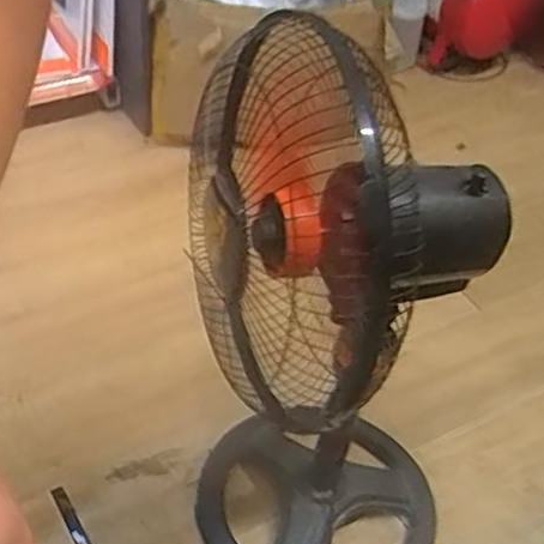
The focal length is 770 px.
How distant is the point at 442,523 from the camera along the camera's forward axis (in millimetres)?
1030

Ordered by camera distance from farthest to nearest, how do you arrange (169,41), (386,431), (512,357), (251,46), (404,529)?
(169,41), (512,357), (386,431), (404,529), (251,46)

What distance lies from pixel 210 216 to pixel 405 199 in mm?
184

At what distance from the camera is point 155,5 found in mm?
1499

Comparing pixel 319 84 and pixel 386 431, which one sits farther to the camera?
pixel 386 431

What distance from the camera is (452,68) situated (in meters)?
1.883

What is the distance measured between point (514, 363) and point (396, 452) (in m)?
0.287

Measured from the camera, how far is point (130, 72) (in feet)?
5.309

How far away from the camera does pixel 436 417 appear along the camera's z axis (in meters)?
1.182

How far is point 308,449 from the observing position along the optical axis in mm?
1050

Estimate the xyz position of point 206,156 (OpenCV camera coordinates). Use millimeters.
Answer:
(-60, -104, 707)

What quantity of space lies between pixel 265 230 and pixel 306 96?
0.162m

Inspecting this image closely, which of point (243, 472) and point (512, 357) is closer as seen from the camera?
point (243, 472)

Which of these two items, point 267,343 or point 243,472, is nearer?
point 267,343

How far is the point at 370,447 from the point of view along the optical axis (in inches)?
44.05

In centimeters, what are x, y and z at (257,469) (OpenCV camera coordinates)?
(-2.1, 28.2, 107.6)

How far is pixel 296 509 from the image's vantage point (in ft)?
3.234

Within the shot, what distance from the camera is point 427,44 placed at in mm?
1931

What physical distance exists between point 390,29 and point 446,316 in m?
0.606

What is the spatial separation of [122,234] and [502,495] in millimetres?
803

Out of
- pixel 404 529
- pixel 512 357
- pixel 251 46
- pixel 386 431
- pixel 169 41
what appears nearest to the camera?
pixel 251 46

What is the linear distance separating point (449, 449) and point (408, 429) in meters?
0.068

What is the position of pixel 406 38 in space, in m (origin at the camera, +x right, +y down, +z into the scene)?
(0.321, -0.552, 1.915)
